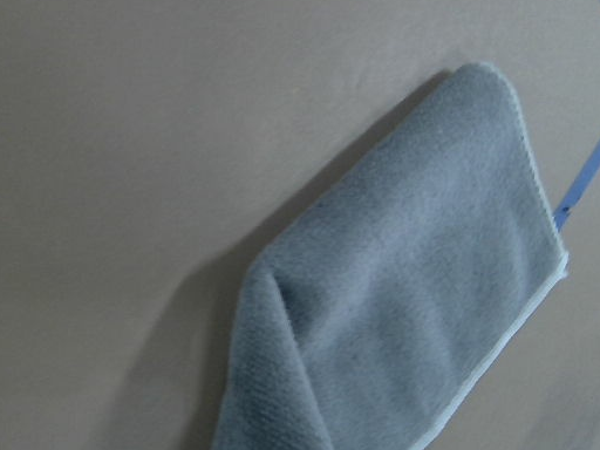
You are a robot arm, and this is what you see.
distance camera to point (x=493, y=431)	11 inches
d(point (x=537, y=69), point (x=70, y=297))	10 inches
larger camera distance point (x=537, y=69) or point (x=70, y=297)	Point (x=537, y=69)
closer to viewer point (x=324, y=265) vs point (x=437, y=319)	Point (x=324, y=265)
